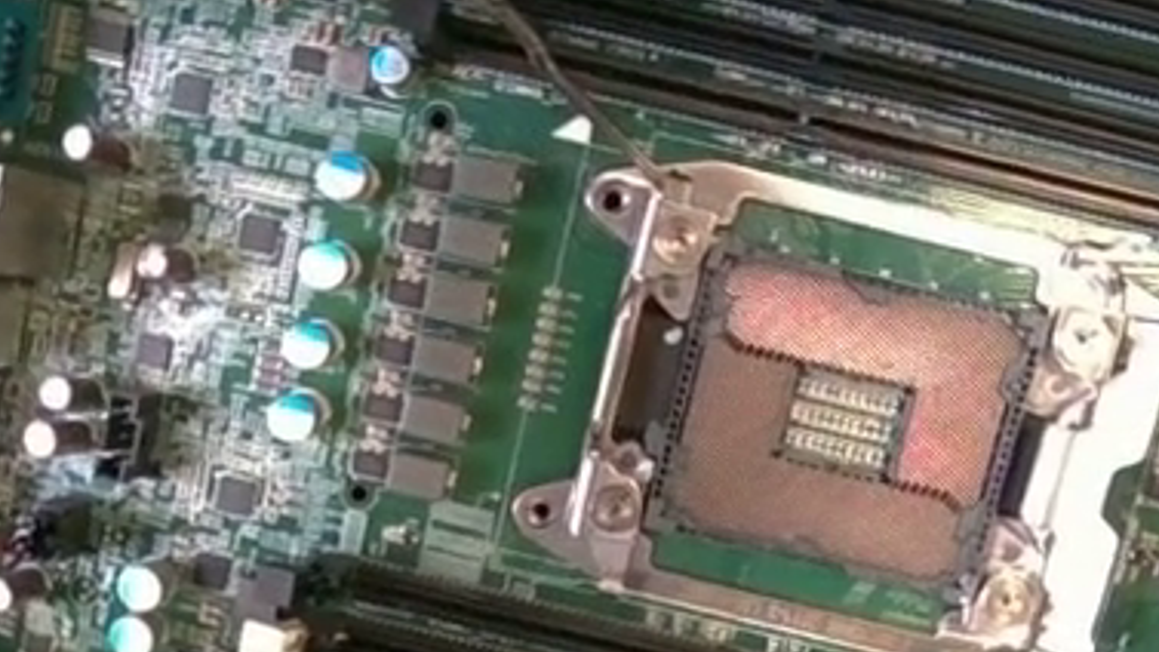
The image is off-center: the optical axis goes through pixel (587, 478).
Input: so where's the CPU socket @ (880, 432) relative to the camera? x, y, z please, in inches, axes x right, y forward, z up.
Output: (2.0, 8.3, 0.3)
